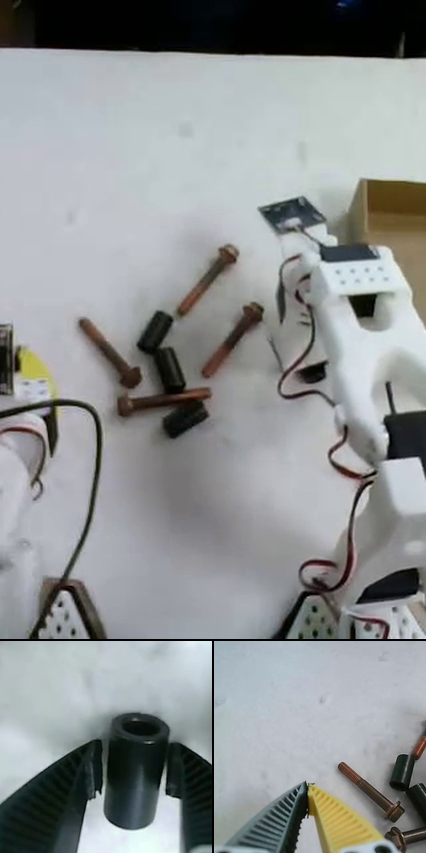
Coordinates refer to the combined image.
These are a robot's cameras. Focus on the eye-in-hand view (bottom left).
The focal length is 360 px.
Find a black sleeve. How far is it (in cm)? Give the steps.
Location: (135, 763)
Opposite edges: (132, 829), (140, 713)
Apparent size = sqrt((140 - 132)^2 + (829 - 713)^2) = 116 px
Actual size: about 4.6 cm
Depth = focal length * actual size / apparent size = 360 * 4.6 / 116 = 14.3 cm
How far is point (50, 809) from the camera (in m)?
0.10
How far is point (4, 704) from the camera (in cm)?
15.6
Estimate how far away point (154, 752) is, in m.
0.13
